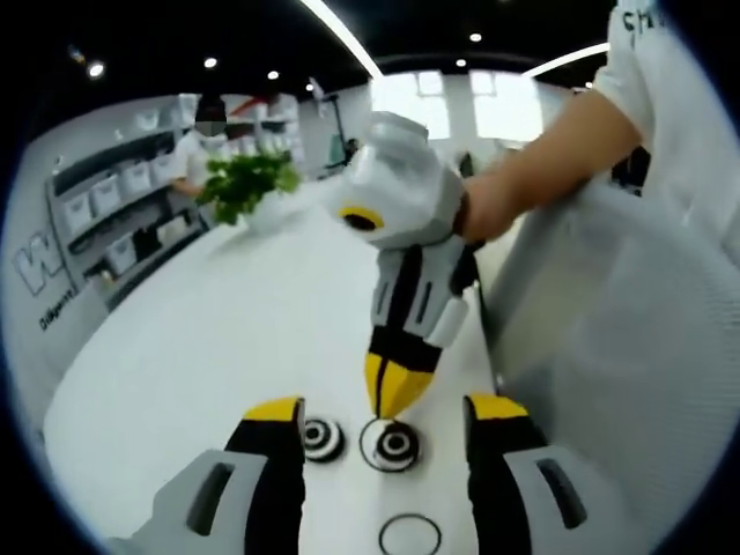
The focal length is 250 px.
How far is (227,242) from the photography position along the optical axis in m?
0.783

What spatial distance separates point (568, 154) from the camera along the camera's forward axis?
0.468ft

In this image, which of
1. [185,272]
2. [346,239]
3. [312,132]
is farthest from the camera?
[312,132]

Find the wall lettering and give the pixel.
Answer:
[41, 283]

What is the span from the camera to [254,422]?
7.7 cm

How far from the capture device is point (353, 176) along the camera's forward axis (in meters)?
0.126

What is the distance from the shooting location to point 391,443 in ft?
0.513

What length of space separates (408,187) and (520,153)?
0.136m

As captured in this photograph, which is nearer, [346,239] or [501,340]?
[501,340]

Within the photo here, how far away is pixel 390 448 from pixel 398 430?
16 mm

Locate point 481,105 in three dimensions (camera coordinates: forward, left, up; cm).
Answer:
(360.7, -205.4, 353.5)

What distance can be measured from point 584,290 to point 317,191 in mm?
1339

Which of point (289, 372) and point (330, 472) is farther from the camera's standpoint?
point (289, 372)

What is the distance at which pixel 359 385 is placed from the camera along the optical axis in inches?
9.05

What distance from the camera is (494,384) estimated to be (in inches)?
7.98

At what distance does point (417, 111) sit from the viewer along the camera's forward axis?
13.002ft

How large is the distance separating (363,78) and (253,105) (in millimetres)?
2625

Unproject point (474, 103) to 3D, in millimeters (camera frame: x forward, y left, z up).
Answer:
(3618, -1913, 3574)
